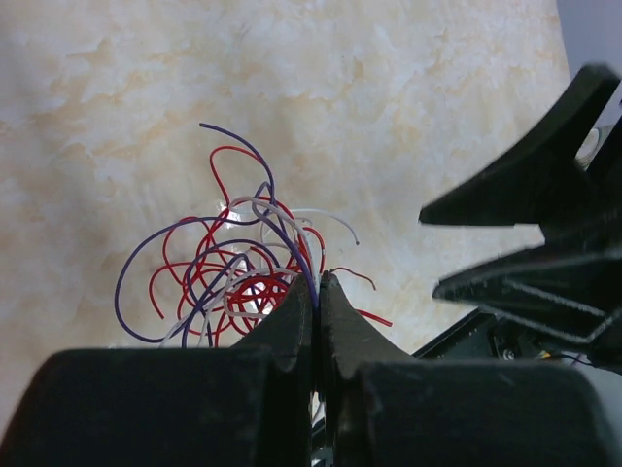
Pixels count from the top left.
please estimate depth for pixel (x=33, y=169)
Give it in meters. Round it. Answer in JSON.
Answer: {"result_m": 0.22}
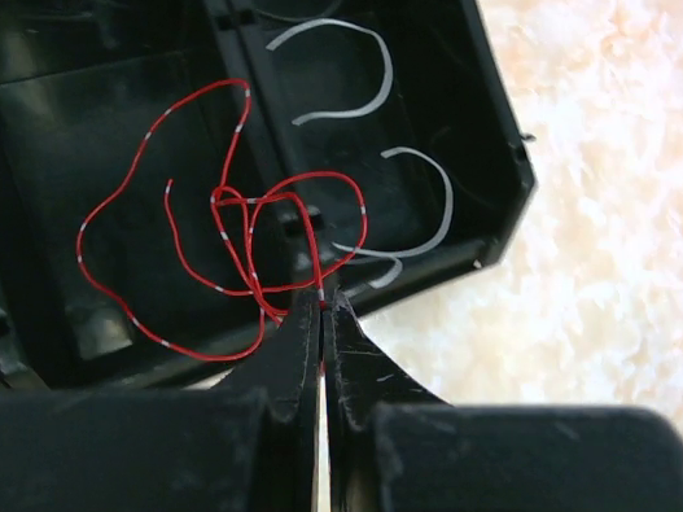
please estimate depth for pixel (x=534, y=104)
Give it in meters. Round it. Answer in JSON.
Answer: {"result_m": 0.35}
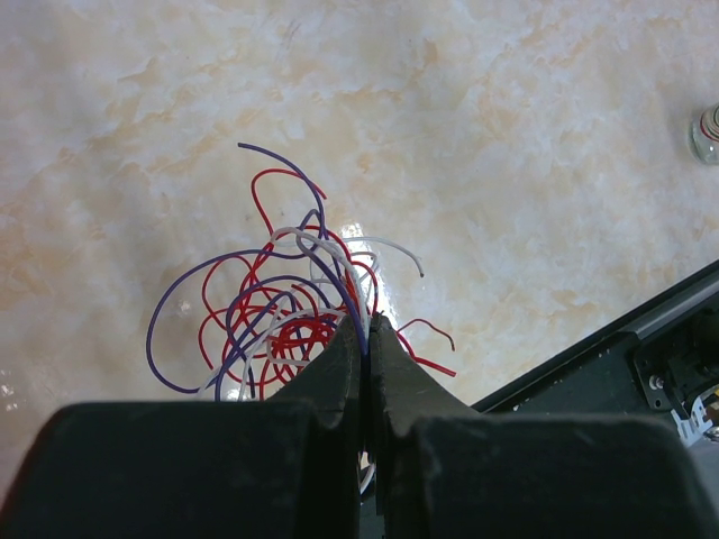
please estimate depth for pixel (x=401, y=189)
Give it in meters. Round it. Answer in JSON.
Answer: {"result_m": 0.34}
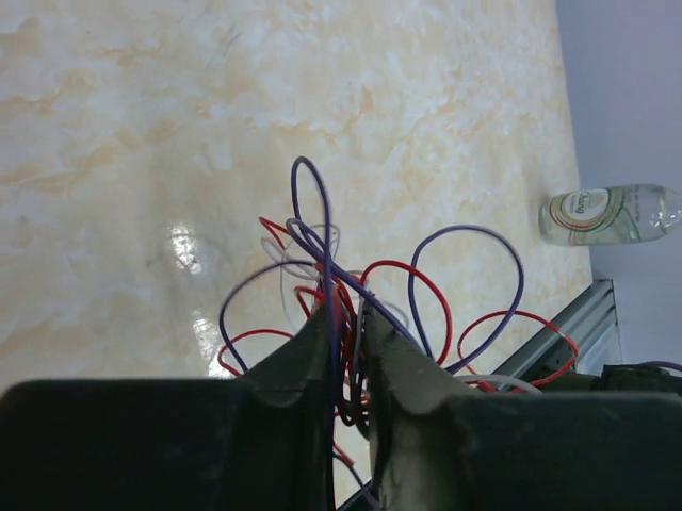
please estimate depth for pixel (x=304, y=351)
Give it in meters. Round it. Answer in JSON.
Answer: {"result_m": 0.09}
